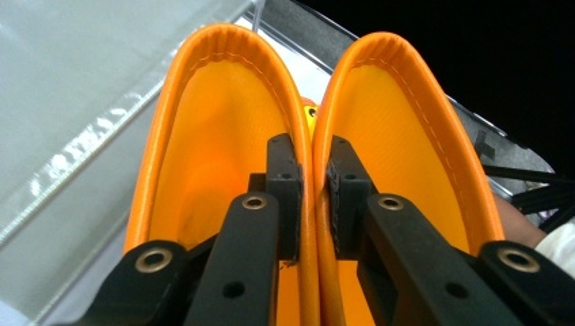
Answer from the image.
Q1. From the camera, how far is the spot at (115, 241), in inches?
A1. 15.7 in

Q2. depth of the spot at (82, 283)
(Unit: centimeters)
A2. 37.1 cm

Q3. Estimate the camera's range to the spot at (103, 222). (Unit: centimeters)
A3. 40.1 cm

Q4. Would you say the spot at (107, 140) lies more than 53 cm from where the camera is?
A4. no

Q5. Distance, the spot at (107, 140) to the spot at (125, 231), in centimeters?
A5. 18.2 cm

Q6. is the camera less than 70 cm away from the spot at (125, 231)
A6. yes

